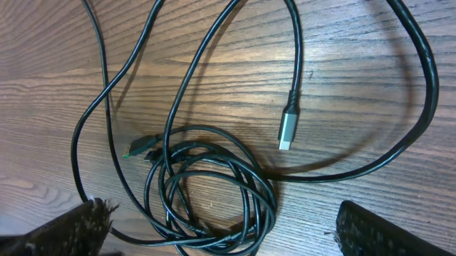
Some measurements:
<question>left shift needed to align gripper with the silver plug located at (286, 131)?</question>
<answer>No</answer>
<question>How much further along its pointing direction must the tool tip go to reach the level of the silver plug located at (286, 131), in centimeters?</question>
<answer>Approx. 7.3 centimeters</answer>
